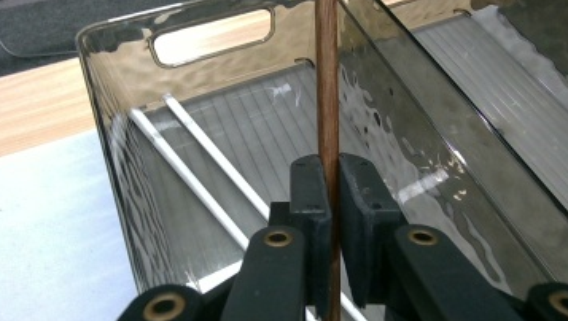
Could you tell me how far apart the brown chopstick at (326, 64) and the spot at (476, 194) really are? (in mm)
Best guess: 116 mm.

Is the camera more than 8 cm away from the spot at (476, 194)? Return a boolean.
true

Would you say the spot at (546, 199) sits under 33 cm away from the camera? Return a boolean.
true

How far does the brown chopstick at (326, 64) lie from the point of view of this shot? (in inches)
Roughly 3.6 in.

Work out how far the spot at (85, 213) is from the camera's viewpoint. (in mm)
About 223 mm.

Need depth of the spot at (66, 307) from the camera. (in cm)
That's 19.8 cm.

